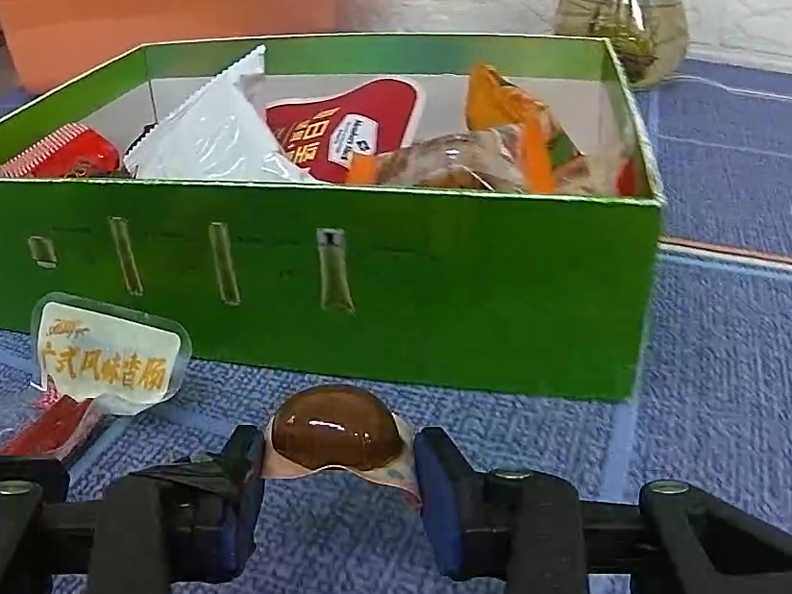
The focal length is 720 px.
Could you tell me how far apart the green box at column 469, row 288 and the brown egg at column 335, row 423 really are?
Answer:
Somewhere around 8.2 cm.
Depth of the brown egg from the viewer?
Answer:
Around 13.5 cm.
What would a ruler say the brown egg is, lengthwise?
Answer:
Looks like 2.4 cm.
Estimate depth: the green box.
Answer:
20.4 cm or so.
